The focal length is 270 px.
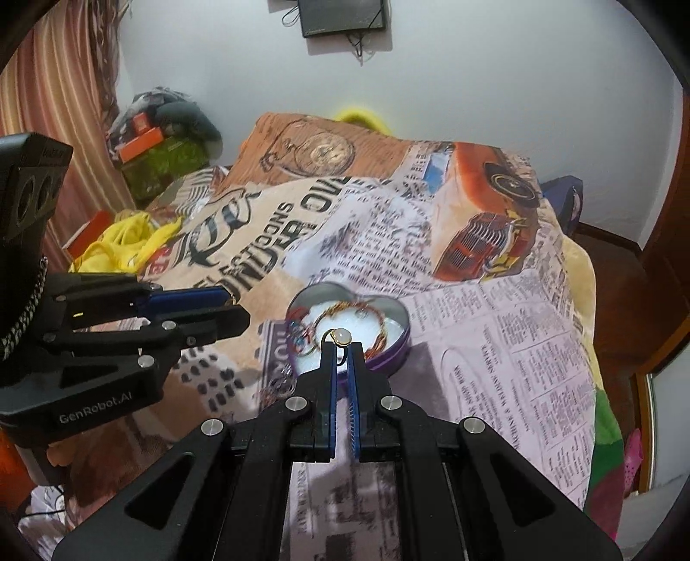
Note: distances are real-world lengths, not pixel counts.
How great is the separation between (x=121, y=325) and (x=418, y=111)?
1368 mm

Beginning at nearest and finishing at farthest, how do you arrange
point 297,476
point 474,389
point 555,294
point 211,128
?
1. point 297,476
2. point 474,389
3. point 555,294
4. point 211,128

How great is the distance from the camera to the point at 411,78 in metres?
0.931

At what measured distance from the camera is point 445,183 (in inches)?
18.69

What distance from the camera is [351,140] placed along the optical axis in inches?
21.38

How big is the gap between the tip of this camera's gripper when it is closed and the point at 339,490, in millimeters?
90

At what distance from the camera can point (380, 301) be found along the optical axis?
21.9 centimetres

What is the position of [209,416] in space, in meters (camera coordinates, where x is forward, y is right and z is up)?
(0.168, -0.096, -0.100)

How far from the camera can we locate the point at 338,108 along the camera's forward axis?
1.145m

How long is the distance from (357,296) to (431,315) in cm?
7.0

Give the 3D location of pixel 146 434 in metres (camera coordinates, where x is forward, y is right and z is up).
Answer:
(0.131, -0.136, -0.106)

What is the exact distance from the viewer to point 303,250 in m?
0.282

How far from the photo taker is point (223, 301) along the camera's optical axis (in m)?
0.155

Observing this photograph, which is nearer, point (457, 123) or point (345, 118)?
point (457, 123)

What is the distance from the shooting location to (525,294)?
0.227 meters

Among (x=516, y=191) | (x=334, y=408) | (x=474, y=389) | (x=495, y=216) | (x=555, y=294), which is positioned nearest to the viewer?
(x=334, y=408)

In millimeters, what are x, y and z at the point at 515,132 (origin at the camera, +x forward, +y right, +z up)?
(934, 883, 755)

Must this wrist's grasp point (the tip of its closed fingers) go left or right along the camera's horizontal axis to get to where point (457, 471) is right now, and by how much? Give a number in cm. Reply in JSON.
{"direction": "right", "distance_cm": 3.3}

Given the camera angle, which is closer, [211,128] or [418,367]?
[418,367]

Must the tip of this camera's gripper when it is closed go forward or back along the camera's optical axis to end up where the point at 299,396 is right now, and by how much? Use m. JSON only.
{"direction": "back", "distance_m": 0.047}

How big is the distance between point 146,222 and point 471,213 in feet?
2.507

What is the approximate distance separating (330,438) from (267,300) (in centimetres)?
20.8

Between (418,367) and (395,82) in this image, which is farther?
(395,82)

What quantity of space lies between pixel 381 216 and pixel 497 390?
22.8cm

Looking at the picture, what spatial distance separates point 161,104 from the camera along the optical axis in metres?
1.063

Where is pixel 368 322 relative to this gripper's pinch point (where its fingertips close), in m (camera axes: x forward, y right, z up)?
(0.085, 0.024, 0.007)
